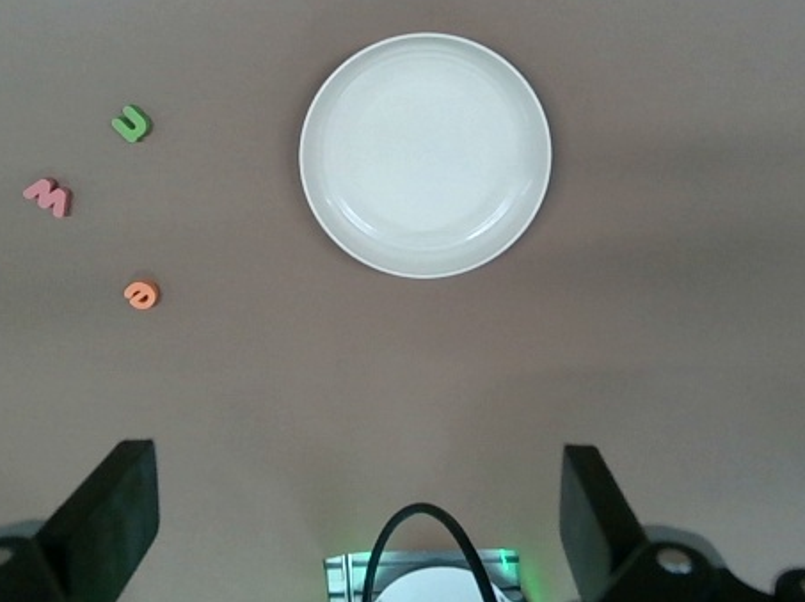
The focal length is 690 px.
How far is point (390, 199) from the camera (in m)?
0.572
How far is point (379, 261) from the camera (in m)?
0.576
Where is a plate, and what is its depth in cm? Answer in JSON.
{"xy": [425, 137], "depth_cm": 55.6}
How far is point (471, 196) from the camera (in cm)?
57.1
